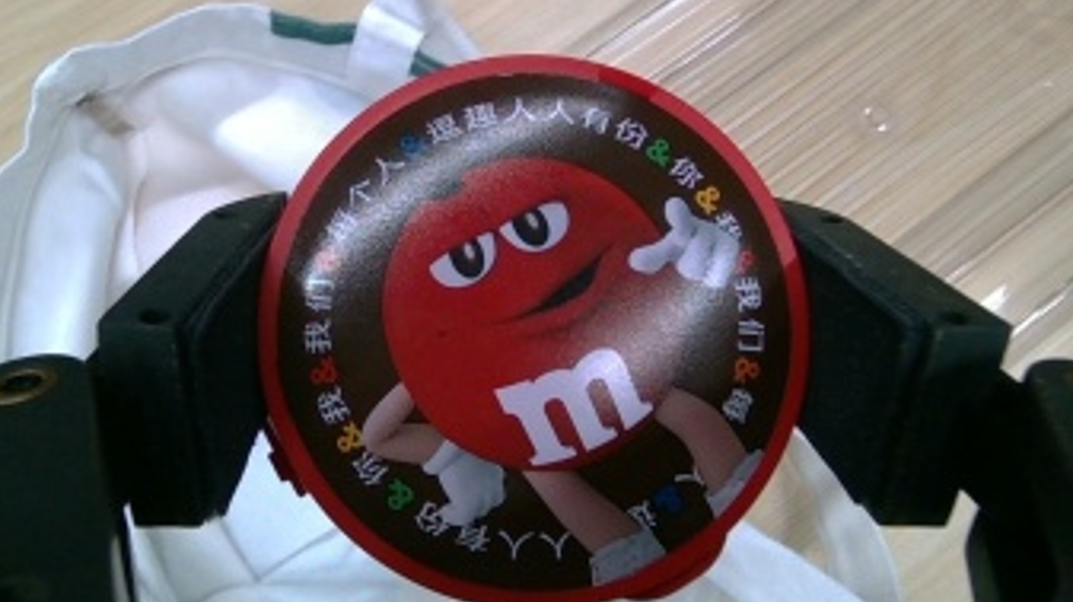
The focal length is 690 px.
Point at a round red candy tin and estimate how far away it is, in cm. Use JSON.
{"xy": [533, 329], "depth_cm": 8.4}
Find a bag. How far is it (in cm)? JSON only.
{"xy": [186, 116], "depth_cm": 29.6}
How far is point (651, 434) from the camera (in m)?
0.08
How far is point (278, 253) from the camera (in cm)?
8.6
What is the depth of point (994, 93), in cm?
31.8
